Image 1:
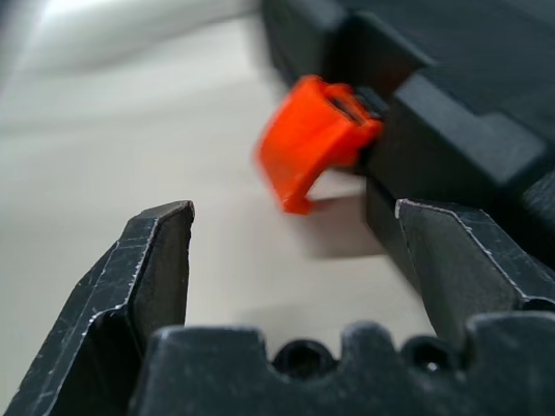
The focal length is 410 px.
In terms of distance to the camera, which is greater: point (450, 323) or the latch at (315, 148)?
The latch at (315, 148)
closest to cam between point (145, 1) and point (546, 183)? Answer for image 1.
Point (546, 183)
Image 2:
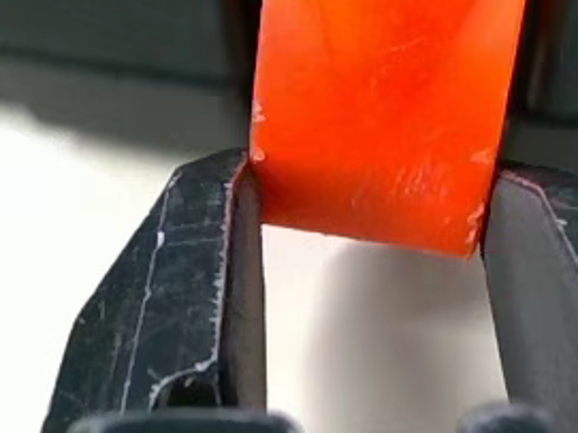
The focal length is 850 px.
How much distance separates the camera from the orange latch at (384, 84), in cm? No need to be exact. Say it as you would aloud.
Ten centimetres
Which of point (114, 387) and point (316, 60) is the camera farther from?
Point (316, 60)
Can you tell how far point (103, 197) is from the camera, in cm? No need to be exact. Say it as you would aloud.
Thirteen centimetres
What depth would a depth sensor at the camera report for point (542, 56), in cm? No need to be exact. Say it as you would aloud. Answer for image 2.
Ten centimetres
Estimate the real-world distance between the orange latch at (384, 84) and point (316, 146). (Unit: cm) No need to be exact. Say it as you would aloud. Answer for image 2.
One centimetre
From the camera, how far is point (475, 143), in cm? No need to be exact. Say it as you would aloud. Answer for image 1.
Eight centimetres
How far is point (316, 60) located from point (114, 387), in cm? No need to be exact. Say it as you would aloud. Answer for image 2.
Five centimetres
